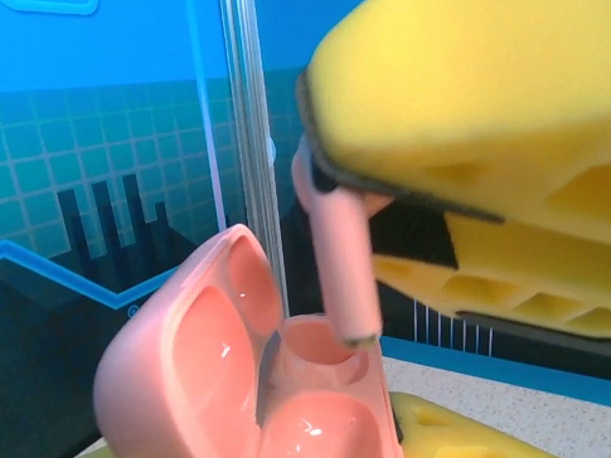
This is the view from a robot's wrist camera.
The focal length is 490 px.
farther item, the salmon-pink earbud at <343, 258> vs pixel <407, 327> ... pixel <407, 327>
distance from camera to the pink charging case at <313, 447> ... 6.4 cm
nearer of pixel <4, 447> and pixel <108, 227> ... pixel <4, 447>
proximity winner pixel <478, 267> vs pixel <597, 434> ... pixel <478, 267>
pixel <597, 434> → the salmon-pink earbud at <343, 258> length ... 58.8 cm
